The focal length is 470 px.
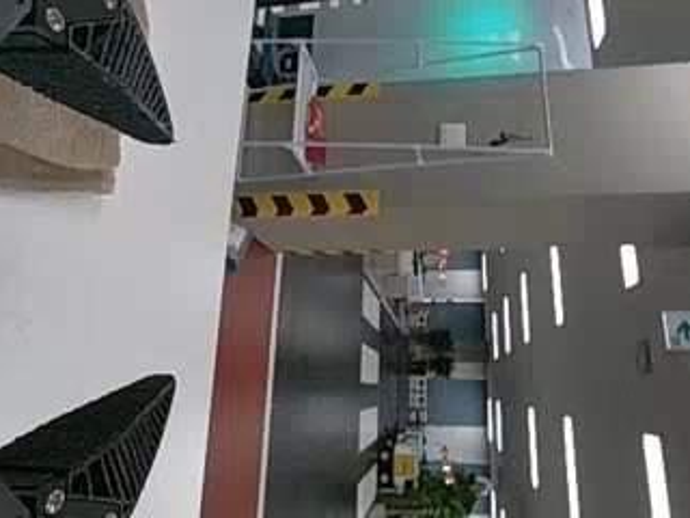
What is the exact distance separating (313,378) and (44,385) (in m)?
3.96

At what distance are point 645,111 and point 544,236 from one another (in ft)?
2.61

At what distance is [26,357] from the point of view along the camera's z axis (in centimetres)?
32.2

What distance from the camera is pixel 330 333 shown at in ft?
15.90

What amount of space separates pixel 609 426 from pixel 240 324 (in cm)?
382.9

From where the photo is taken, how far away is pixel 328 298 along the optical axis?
15.776ft

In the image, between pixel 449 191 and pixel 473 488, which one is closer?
pixel 449 191

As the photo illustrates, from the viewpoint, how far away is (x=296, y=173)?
2349 mm

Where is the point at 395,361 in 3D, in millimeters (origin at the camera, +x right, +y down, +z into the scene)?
(1182, 2368, 10812)

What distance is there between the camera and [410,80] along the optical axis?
246.9 centimetres

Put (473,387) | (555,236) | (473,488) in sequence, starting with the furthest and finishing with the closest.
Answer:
(473,387) → (473,488) → (555,236)

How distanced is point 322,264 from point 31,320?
423.7cm

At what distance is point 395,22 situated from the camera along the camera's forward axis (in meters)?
2.65

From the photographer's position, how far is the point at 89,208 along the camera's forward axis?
1.257ft

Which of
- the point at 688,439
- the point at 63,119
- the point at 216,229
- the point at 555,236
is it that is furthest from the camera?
the point at 688,439

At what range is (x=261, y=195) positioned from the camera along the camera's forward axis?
242.1cm

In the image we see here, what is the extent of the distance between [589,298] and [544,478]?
3.53m

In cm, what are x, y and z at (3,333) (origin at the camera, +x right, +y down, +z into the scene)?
(-22.0, 4.8, 30.6)

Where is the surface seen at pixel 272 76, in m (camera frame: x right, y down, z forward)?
(-0.409, -1.038, 2.669)

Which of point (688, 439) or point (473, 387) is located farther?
point (473, 387)

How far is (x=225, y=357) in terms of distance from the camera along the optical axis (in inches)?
95.51

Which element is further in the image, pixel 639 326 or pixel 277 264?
pixel 639 326

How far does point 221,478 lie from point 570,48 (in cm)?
286.3
